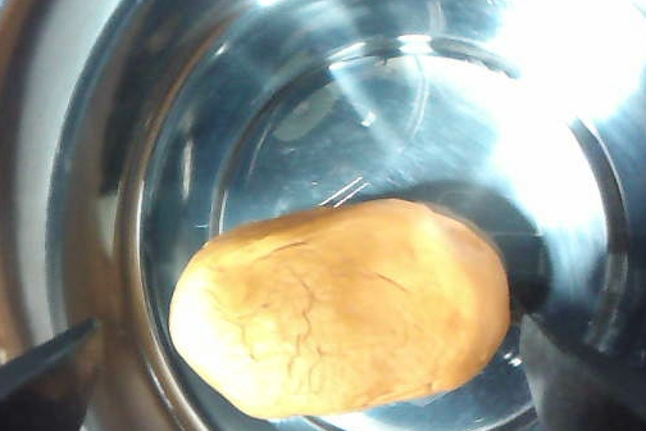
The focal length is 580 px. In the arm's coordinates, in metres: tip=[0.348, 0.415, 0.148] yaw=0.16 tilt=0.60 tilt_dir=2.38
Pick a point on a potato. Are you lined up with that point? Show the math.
Potato: pixel (340, 303)
Spot straight below the gripper: (327, 332)
Gap right in the picture ≈ 0.003 m
Gap up in the picture ≈ 0.007 m
Picture right, in the arm's axes = (cos(yaw), sin(yaw)) = (cos(0.16), sin(0.16)) = (0.987, 0.159)
Picture up, in the arm's axes = (-sin(yaw), cos(yaw)) = (-0.159, 0.987)
Move = gap right · picture right + gap up · picture up = 0.003 · (0.987, 0.159) + 0.007 · (-0.159, 0.987) = (0.002, 0.007) m
Goal = tip + move = (0.348, 0.415) + (0.002, 0.007) = (0.350, 0.422) m
Length of the move = √(0.002² + 0.007²) = 0.007 m
Lined up (within 0.02 m)? 0.007 < 0.02, so yes
